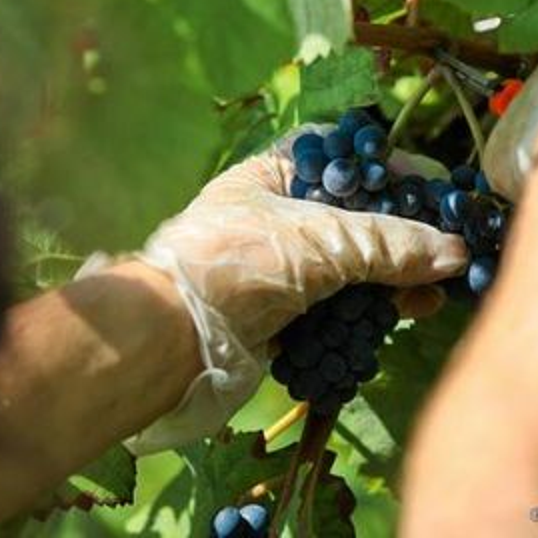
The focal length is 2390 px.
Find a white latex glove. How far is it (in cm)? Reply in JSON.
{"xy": [271, 279], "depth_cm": 109.8}
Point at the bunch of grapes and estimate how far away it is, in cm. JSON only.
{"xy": [369, 309], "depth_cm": 111.4}
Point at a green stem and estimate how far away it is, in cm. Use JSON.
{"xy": [467, 115], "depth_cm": 109.0}
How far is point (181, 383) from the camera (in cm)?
110.0
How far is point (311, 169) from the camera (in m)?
1.102
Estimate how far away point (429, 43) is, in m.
1.104
